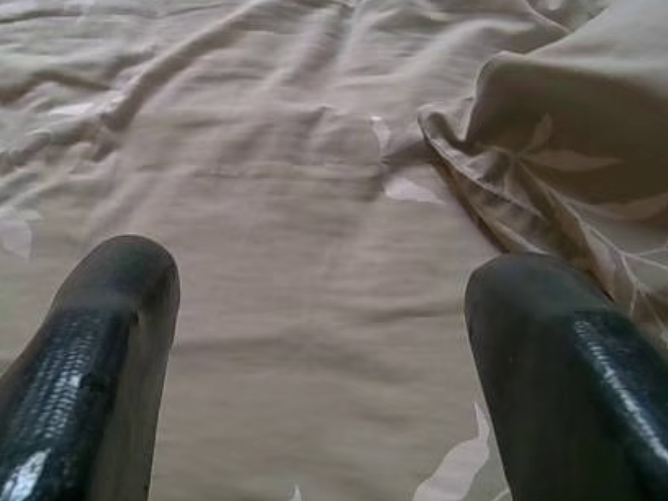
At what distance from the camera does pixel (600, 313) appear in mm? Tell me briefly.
Somewhere near 75 millimeters.
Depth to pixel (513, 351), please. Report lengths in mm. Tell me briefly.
About 87 millimeters.
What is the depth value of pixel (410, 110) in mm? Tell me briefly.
Close to 430 millimeters.
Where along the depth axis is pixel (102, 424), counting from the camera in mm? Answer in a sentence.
It's roughly 61 millimeters from the lens.
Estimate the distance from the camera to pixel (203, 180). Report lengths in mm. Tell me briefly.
407 millimeters from the camera.
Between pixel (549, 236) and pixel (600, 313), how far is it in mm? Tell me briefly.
approx 326 millimeters
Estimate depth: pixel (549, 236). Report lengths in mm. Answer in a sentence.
I'd estimate 387 millimeters.
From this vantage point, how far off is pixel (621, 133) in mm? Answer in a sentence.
The depth is 354 millimeters.
